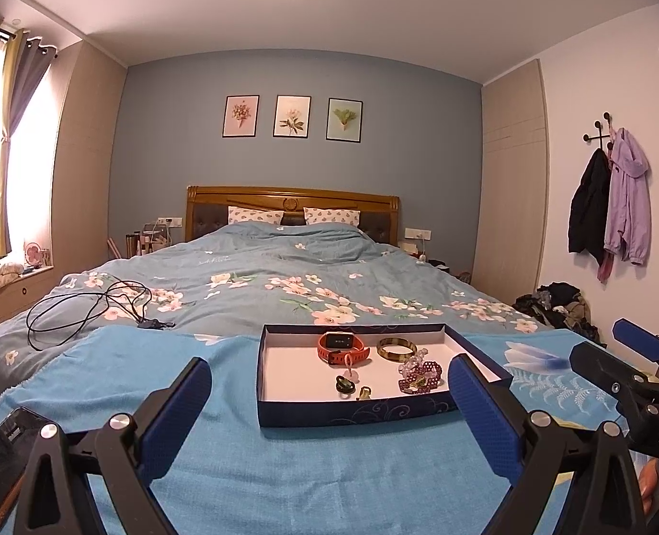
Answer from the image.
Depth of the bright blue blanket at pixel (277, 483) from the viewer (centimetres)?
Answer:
18.1
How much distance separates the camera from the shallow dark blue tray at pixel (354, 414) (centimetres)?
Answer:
25.9
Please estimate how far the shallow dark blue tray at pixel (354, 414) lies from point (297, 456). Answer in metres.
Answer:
0.071
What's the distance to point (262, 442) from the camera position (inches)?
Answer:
8.9
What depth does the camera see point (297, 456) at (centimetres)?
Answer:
21.4
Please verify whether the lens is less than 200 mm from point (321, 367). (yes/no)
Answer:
No.
